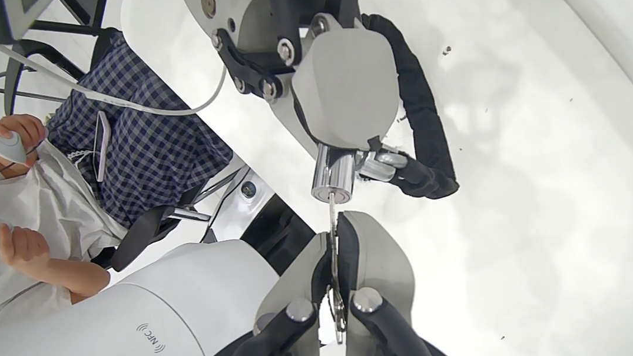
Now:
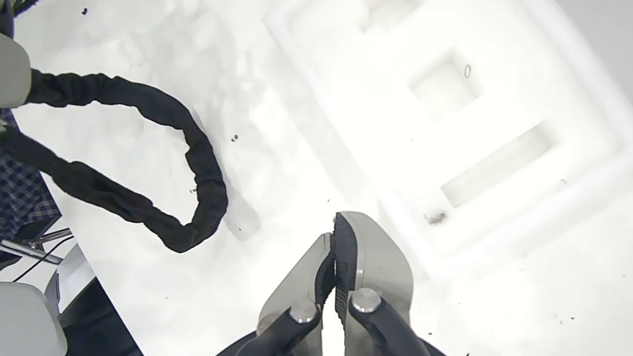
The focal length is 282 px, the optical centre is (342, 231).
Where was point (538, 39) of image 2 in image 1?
out of view
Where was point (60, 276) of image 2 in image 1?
[216, 228]
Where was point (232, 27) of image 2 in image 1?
out of view
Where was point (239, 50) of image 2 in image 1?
out of view
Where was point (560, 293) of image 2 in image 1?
out of view
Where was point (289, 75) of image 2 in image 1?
out of view
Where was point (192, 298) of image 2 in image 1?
[410, 223]
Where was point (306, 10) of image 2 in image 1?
out of view
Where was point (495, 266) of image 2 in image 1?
out of view
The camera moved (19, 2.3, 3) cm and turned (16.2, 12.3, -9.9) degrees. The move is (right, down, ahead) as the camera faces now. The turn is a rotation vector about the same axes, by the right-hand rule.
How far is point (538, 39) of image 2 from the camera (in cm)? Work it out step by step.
Same point in image 1: out of view, so can't triangulate
Depth ~ 21.8 cm
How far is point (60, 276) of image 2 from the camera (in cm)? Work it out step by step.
Same point in image 1: (216, 228)
Lens distortion: too large to triangulate
Depth ~ 77.3 cm
